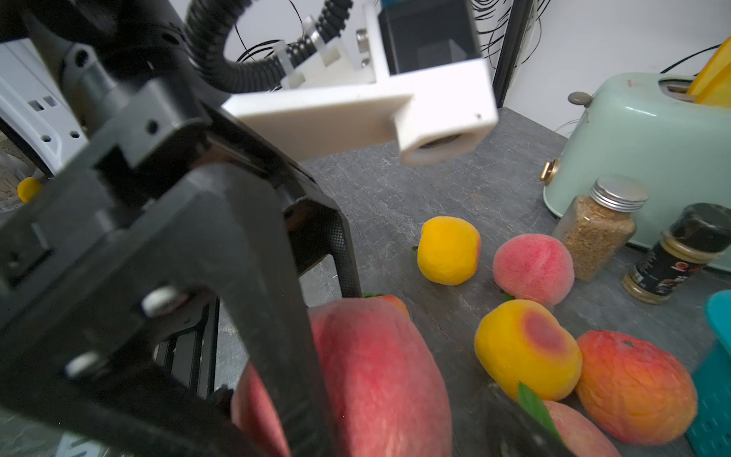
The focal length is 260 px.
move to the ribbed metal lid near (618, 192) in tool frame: Right 10 inches, up 0 inches, forward 7 inches
